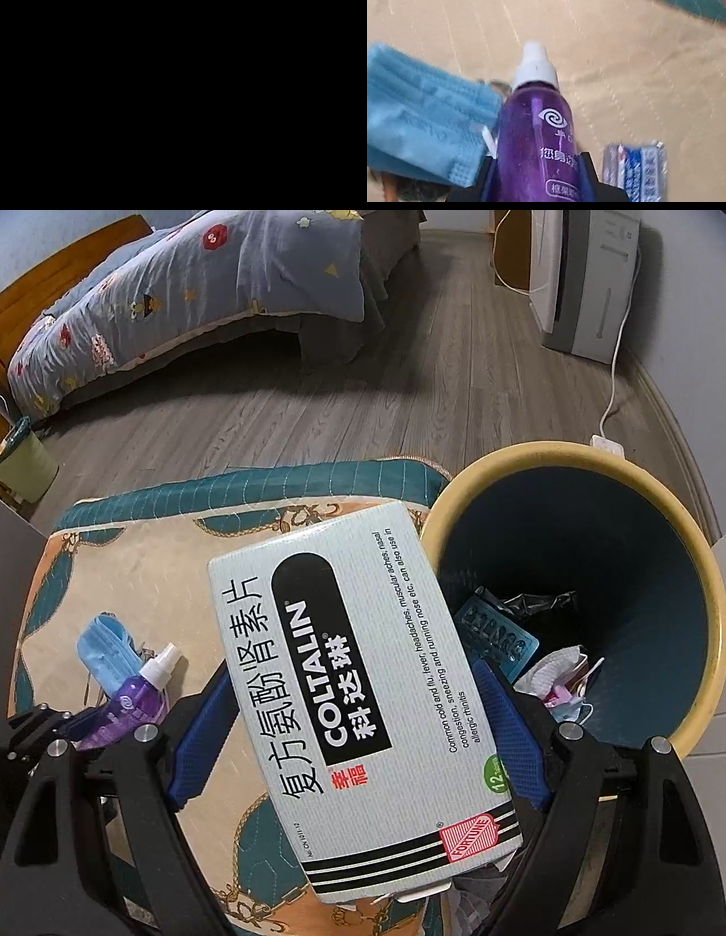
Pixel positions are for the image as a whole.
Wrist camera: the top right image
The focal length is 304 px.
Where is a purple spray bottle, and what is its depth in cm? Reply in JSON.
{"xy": [539, 188], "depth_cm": 9.2}
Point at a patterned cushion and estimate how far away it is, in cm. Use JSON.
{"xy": [637, 41], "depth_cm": 17.8}
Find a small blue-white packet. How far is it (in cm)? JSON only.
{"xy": [635, 176], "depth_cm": 13.0}
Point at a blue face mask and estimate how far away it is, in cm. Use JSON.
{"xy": [413, 115], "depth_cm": 12.7}
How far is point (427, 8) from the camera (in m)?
0.182
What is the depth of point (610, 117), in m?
0.157
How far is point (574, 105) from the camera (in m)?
0.159
